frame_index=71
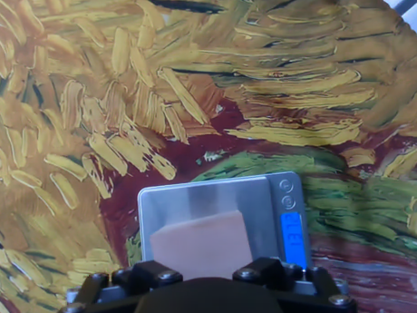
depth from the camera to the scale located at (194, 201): 312 mm
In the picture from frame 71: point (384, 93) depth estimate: 327 mm
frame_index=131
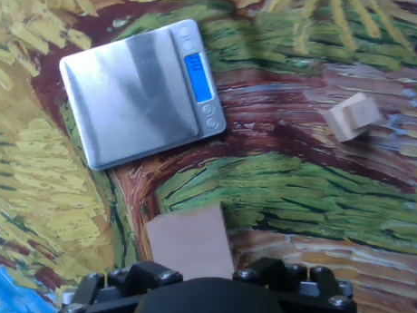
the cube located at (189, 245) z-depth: 307 mm
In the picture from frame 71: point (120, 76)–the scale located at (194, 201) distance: 119 mm
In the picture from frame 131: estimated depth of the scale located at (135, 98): 360 mm
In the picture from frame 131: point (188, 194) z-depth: 366 mm
